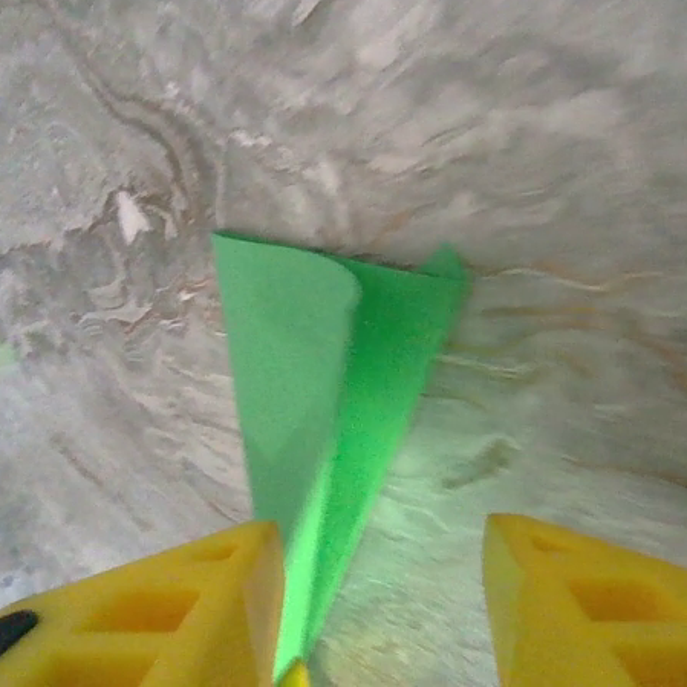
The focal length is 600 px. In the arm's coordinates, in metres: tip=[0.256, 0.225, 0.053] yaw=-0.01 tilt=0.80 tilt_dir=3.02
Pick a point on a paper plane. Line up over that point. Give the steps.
Paper plane: pixel (329, 397)
Going straight down, the gripper lands at: (522, 446)
Offset right in the picture ≈ -0.054 m
Offset up in the picture ≈ -0.007 m, after correcting for the viewing angle (in raw pixels, the point is above the landing spot)
Picture right, in the arm's axes = (cos(yaw), sin(yaw)) = (cos(-0.01), sin(-0.01)) = (1.000, -0.010)
Picture up, in the arm's axes = (-sin(yaw), cos(yaw)) = (0.010, 1.000)
Move = offset right · picture right + offset up · picture up = -0.054 · (1.000, -0.010) + (-0.007) · (0.010, 1.000) = (-0.054, -0.006) m
Target = tip + move = (0.256, 0.225) + (-0.054, -0.006) = (0.202, 0.219) m
Distance to move = √((-0.054)² + (-0.006)²) = 0.054 m
Lined up already (within 0.02 m)? 0.054 ≥ 0.02, so no
